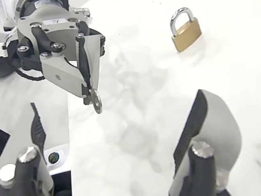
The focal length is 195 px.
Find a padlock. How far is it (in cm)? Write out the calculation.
Location: (186, 31)
Edges: (172, 33), (198, 22)
Apparent size = sqrt((198 - 172)^2 + (33 - 22)^2) = 28 px
Real size ≈ 4.1 cm
Depth = focal length * real size / apparent size = 195 * 4.1 / 28 = 28.6 cm
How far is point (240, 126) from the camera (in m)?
0.207
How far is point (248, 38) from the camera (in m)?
0.250
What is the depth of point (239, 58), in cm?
24.4
